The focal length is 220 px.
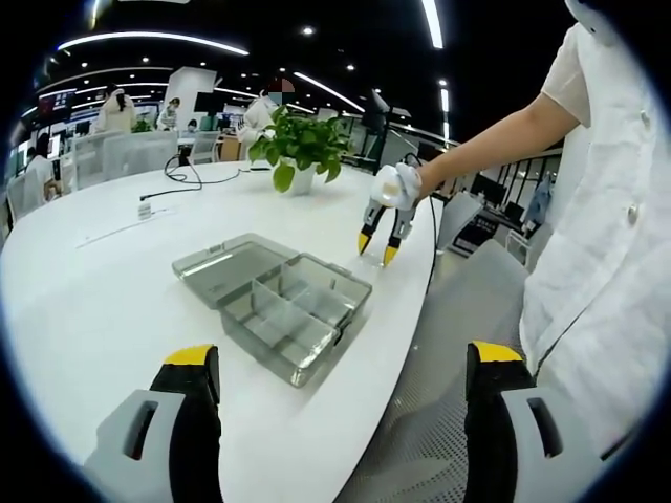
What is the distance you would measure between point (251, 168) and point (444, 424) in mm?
1210

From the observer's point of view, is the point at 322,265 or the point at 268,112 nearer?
the point at 322,265

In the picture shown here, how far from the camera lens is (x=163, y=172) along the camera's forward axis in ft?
2.40

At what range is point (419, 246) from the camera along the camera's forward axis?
609 mm

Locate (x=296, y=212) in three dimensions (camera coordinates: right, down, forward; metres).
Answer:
(-0.125, -0.111, 0.613)

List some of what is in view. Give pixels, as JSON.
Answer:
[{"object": "counter", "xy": [94, 283]}]

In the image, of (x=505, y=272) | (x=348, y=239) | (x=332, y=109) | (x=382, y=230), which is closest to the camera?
(x=505, y=272)

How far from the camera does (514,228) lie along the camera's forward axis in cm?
217.9

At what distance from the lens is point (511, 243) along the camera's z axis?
1916 mm

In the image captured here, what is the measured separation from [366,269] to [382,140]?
1953 millimetres

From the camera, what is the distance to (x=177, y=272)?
0.24m

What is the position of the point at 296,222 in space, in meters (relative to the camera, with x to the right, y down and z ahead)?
(-0.111, -0.072, 0.546)

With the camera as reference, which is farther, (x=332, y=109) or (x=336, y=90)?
(x=332, y=109)

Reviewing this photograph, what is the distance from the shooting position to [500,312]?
202 millimetres

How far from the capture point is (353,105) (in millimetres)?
4684

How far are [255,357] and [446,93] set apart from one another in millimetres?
4966

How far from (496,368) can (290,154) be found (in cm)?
71.9

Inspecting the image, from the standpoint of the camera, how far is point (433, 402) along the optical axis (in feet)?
0.56
